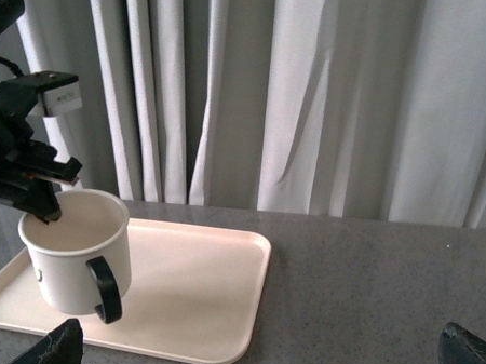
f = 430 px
### How far left/right must the TCP travel to sit in line with the white label located at x=62, y=94?
left 14.5 centimeters

### Estimate how much forward motion is left before the fingertips come level with the white label located at x=62, y=94.
28.9 centimeters

